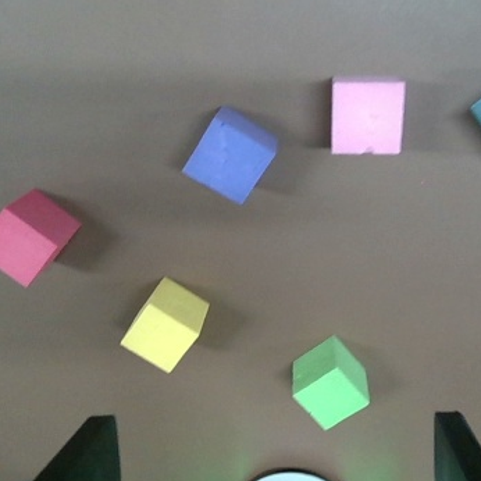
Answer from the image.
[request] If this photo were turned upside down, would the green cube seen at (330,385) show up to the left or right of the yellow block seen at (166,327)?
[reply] Left.
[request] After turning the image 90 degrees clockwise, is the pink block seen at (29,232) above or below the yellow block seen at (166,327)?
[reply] Above.
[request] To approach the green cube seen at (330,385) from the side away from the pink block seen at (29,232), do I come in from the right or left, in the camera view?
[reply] Right.
